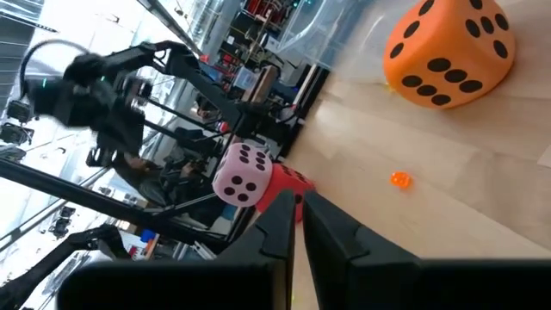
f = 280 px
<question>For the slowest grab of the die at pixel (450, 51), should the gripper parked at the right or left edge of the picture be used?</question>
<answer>left</answer>
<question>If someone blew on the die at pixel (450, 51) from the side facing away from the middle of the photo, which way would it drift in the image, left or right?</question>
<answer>left</answer>
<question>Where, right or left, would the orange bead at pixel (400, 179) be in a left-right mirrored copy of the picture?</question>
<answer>left</answer>
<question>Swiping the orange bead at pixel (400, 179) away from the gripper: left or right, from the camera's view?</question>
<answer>right</answer>
